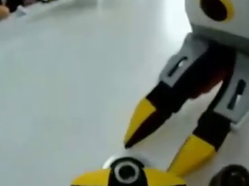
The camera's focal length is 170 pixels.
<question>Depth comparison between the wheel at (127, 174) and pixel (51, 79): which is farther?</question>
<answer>pixel (51, 79)</answer>
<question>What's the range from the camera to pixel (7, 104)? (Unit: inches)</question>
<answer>8.2</answer>
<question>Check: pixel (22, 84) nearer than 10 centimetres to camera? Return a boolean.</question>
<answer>false</answer>
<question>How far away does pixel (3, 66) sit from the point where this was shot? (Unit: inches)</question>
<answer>11.6</answer>
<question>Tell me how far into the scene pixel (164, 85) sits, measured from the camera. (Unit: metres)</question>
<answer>0.150</answer>
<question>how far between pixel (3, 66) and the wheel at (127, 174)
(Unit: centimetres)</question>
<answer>34.3</answer>
